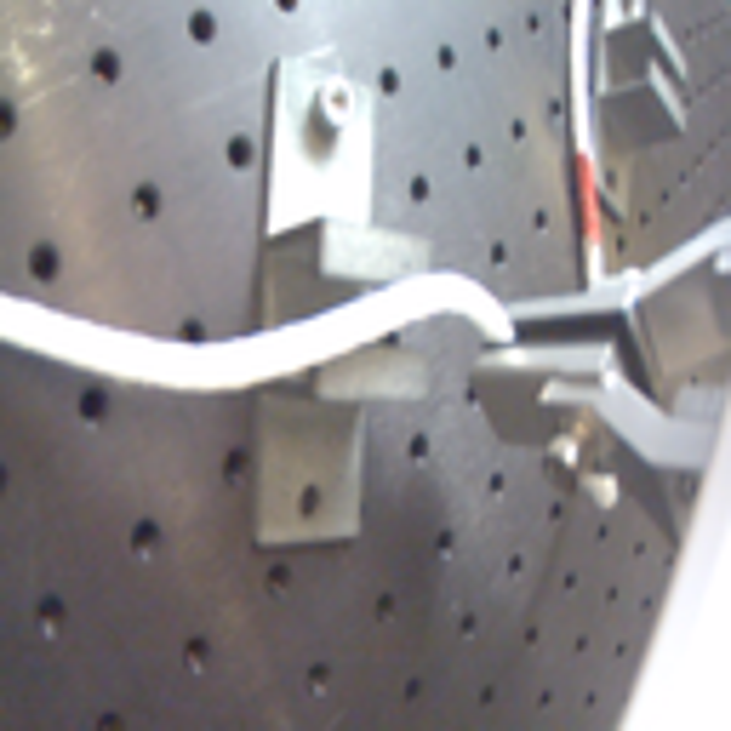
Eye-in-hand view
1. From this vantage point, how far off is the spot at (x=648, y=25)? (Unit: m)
0.196
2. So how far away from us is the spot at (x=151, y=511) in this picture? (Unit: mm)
121
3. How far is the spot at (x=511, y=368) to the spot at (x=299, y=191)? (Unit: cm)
5.8
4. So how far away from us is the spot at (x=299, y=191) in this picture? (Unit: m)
0.138
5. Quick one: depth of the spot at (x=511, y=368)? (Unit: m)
0.121
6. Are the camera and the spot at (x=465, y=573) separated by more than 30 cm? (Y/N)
N
